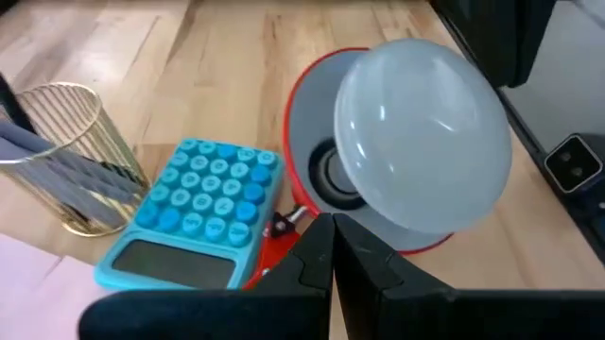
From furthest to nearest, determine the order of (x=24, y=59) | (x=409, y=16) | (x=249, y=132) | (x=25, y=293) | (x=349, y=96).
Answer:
1. (x=409, y=16)
2. (x=24, y=59)
3. (x=249, y=132)
4. (x=25, y=293)
5. (x=349, y=96)

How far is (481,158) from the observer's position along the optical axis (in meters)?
0.127

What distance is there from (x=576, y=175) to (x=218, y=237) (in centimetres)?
32.5

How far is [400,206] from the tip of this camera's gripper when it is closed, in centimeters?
3.1

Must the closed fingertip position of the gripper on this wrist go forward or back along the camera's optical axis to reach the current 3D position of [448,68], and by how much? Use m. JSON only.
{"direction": "forward", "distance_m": 0.022}

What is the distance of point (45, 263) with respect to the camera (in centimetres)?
24.3

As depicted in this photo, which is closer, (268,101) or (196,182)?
(196,182)

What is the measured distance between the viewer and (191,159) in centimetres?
29.2

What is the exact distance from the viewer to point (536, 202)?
11.69 inches

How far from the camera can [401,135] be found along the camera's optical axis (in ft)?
0.408

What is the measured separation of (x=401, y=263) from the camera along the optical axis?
0.067 m

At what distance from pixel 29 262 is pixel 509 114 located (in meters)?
0.510

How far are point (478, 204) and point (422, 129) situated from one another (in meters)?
0.039

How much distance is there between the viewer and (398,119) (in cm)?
12.5

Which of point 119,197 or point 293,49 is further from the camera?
point 293,49

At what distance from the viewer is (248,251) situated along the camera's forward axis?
237mm

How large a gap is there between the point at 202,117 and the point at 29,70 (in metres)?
0.264

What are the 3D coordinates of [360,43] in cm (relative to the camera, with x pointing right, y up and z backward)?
(8.5, 19.8, -46.8)

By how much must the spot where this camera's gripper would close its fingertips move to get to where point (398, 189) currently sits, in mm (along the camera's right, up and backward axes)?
(27, 12, -14)

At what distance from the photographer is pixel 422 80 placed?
12.9cm

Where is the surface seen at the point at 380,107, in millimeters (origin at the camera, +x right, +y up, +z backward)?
(31, 27, -125)

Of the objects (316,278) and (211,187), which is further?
(211,187)

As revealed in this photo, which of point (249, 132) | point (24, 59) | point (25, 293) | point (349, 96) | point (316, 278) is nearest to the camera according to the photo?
point (316, 278)

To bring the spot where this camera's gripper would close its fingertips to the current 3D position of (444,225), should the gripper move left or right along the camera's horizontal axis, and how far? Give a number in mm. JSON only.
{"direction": "right", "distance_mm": 48}

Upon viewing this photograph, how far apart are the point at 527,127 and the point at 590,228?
0.436 feet

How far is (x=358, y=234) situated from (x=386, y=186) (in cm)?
4.3

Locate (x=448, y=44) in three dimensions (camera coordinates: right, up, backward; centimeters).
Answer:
(22.3, 19.9, -47.3)
